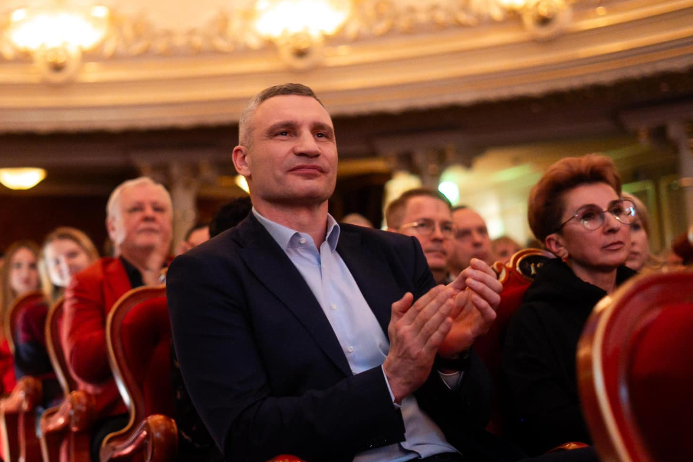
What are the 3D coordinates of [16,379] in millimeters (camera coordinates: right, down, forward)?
(-1300, 587, 3587)

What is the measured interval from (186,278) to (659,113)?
7757 millimetres

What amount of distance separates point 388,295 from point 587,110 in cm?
785

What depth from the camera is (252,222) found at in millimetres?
1778

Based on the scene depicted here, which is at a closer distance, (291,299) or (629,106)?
(291,299)

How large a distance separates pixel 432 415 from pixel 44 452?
60.0 inches

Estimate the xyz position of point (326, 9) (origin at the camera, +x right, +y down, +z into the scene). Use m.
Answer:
(-0.21, -2.32, 9.57)

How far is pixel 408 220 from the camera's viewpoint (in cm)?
319

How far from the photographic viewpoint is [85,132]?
390 inches

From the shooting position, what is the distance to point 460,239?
3.80 metres

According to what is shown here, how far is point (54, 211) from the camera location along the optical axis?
1255 centimetres

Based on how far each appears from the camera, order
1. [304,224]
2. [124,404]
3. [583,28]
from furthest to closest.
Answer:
[583,28] → [124,404] → [304,224]

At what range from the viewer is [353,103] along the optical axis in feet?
30.2

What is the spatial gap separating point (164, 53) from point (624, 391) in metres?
9.50

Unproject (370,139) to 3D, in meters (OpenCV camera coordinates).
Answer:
(0.25, -0.98, 9.92)

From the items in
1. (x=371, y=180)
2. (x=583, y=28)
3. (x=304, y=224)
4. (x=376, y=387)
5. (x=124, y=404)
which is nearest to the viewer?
(x=376, y=387)

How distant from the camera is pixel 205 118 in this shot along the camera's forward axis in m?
9.43

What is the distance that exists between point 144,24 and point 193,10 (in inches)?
22.2

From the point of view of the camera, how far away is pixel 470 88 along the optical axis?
8845 millimetres

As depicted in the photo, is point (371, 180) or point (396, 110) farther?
point (371, 180)

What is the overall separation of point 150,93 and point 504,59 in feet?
12.2

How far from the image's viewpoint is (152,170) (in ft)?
33.4

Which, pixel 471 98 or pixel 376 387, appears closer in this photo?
pixel 376 387
